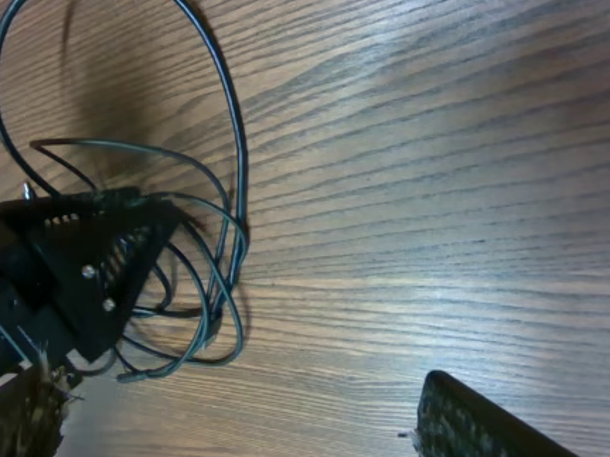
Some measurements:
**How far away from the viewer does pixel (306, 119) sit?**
9.3 in

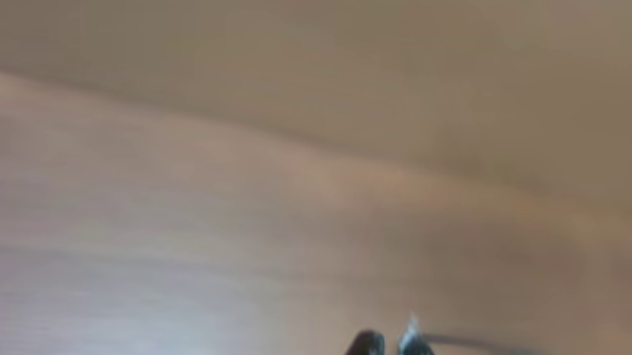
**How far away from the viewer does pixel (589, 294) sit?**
31.3 in

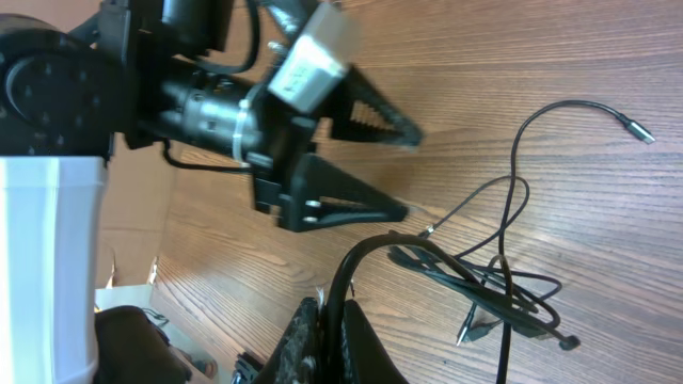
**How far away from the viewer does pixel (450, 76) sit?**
20.1 in

